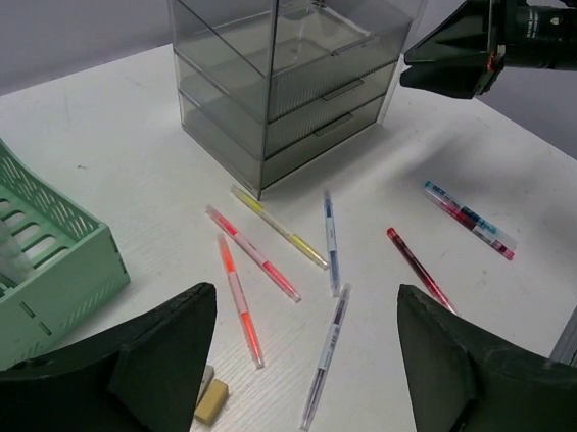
Determine whether the orange pen at pixel column 235, row 284 is within 20 cm of the end-effector fingertips. Yes or no?
Answer:
No
How far left or right of the fingertips is the blue pen at pixel column 334, row 275?
Answer:
2.1 cm to the right
Would the gripper still be short of the blue pen at pixel column 334, row 275 after advancing 9 cm in the direction it points? Yes or no?
Answer:
Yes
Need the left-right offset of the red pen at pixel column 398, row 241 wrt the fingertips.
Answer:
9.9 cm to the right
Would you say the yellow eraser at pixel column 211, row 402 is less than 9 cm from the gripper's fingertips? Yes or no?
Answer:
No
